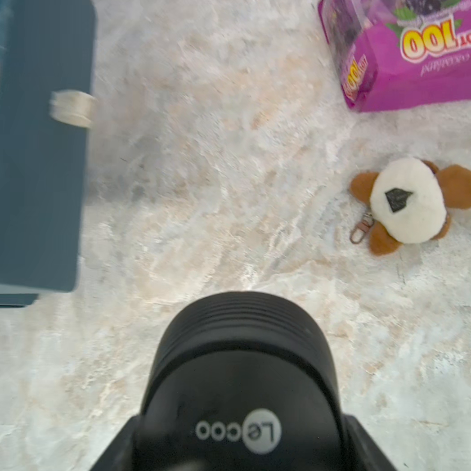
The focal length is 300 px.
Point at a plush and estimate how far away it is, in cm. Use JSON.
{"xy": [409, 194], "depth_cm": 27.3}
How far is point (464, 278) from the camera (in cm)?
29.2
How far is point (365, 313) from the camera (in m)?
0.293
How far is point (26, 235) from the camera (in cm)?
14.3
